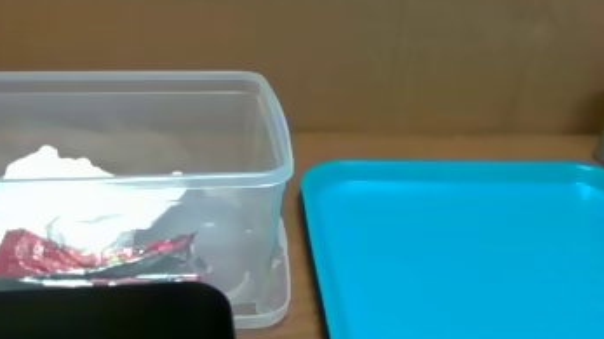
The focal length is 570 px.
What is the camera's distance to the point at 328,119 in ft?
2.060

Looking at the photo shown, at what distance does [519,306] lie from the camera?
381mm

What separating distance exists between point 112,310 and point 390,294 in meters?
0.183

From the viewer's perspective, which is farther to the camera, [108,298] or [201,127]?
[201,127]

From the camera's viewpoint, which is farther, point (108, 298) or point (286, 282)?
point (286, 282)

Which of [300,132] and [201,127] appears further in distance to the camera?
[300,132]

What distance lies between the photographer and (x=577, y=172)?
544 millimetres

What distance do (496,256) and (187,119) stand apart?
10.26 inches

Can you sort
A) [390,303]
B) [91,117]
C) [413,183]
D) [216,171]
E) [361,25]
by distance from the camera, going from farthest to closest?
1. [361,25]
2. [413,183]
3. [216,171]
4. [91,117]
5. [390,303]

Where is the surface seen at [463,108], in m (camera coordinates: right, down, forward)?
(0.176, -0.066, 0.641)

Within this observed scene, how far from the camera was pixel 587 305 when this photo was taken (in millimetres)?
389

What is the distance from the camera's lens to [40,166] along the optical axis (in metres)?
0.428

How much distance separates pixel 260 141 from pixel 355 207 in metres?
0.121

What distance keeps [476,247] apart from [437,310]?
89mm

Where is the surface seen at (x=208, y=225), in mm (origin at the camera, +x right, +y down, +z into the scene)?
(-52, 31, 308)

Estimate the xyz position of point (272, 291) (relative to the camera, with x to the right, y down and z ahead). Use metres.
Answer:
(-0.020, 0.081, 0.373)

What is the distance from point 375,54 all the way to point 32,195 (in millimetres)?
403

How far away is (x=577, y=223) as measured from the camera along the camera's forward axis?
483 mm

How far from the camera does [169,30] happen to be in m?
0.566

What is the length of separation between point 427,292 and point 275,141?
0.483ft

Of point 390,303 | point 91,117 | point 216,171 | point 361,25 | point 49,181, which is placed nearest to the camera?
point 49,181

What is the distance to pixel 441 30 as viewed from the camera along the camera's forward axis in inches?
23.46

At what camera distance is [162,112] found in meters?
0.443
